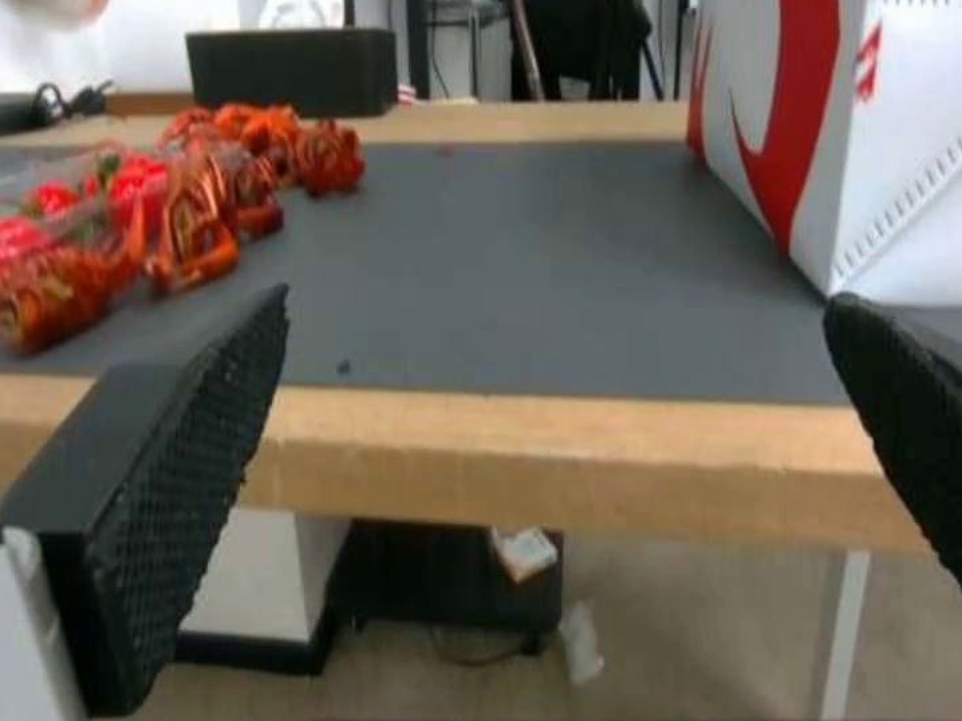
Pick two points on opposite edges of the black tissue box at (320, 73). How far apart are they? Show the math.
True size ≈ 23.9 cm
Edge pixels: (190, 73), (395, 73)
Size in pixels = 395 − 190 = 205 px
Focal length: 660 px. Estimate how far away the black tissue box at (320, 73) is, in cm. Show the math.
Distance from the camera = focal length × true size / size in pixels = 660 × 23.9 / 205 = 76.9 cm
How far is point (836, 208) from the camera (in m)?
0.271
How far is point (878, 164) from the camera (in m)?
0.262
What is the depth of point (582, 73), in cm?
264.9
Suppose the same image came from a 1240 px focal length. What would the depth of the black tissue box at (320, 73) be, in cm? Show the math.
Distance from the camera = focal length × true size / size in pixels = 1240 × 23.9 / 205 = 144.6 cm
